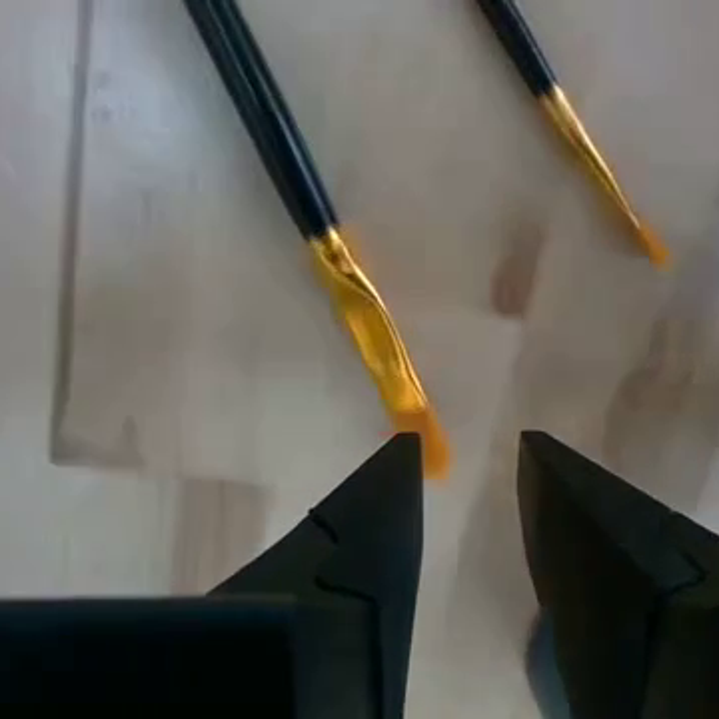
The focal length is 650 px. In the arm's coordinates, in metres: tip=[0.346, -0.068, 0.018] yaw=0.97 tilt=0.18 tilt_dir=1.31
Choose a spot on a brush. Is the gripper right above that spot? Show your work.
Brush: pixel (342, 292)
Going straight down, the gripper lands at: (447, 401)
Offset right in the picture ~ -0.022 m
Offset up in the picture ~ 0.025 m
Picture right, in the arm's axes = (cos(yaw), sin(yaw)) = (cos(0.97), sin(0.97)) = (0.565, 0.825)
Picture up, in the arm's axes = (-sin(yaw), cos(yaw)) = (-0.825, 0.565)
Move = offset right * picture right + offset up * picture up = -0.022 * (0.565, 0.825) + 0.025 * (-0.825, 0.565) = (-0.033, -0.004) m
Target = tip + move = (0.346, -0.068) + (-0.033, -0.004) = (0.313, -0.072) m
Length of the move = sqrt((-0.033)**2 + (-0.004)**2) = 0.033 m
Lined up (within 0.02 m)? 0.033 >= 0.02, so no
